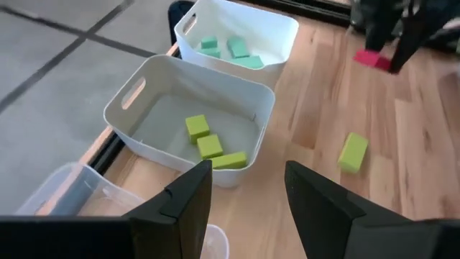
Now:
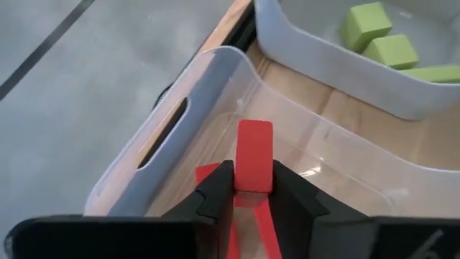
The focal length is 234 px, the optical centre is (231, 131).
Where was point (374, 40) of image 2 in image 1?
[197, 139]
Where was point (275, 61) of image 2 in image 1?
[140, 156]
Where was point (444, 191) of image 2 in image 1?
[246, 235]
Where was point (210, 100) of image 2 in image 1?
[83, 192]
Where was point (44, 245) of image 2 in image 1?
on the gripper
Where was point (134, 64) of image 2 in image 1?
[69, 142]
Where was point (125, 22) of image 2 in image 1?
[63, 103]
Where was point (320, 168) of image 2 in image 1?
hidden
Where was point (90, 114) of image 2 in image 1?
[14, 199]
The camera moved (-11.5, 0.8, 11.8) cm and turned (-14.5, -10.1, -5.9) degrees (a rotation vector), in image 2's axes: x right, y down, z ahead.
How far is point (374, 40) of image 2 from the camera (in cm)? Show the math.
Match in image 1: (197, 139)
Lens distortion: small
Corrected for the turn = (197, 139) rotated by (14.5, 10.1, 5.9) degrees = (241, 78)
Disparity in x = 241 - 374 = -133 px
Pixels from centre = 241 - 231 = 10 px
Depth = (focal length × move right - pixels from centre × move ahead) / disparity = (234 × (-11.5) - 10 × 11.8) / (-133) = (-2691 - 118) / (-133) = -2809 / (-133) = 21.1 cm
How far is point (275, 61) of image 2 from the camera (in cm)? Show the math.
Match in image 1: (140, 156)
Lens distortion: small
Corrected for the turn = (140, 156) rotated by (14.5, 10.1, 5.9) degrees = (185, 90)
Disparity in x = 185 - 275 = -90 px
Pixels from centre = 185 - 231 = -46 px
Depth = (focal length × move right - pixels from centre × move ahead) / disparity = (234 × (-11.5) - (-46) × 11.8) / (-90) = (-2691 - (-542.8)) / (-90) = -2148.2 / (-90) = 23.9 cm
